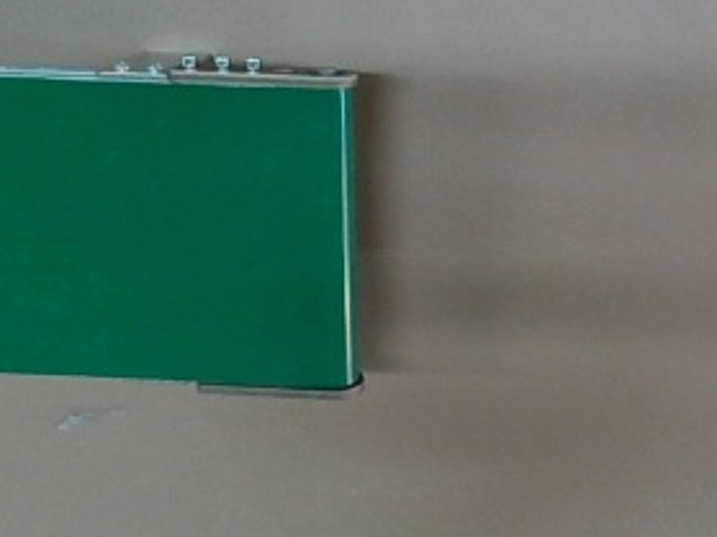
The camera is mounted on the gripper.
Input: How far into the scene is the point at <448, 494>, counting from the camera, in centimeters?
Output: 59.8 cm from the camera.
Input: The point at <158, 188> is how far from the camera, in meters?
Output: Approximately 0.486 m.
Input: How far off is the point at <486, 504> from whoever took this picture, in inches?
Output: The depth is 23.5 in.
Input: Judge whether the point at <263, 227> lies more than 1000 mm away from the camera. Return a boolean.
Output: false
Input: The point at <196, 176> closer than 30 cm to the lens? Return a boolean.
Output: false
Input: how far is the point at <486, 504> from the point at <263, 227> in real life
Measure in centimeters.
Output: Somewhere around 23.3 cm.
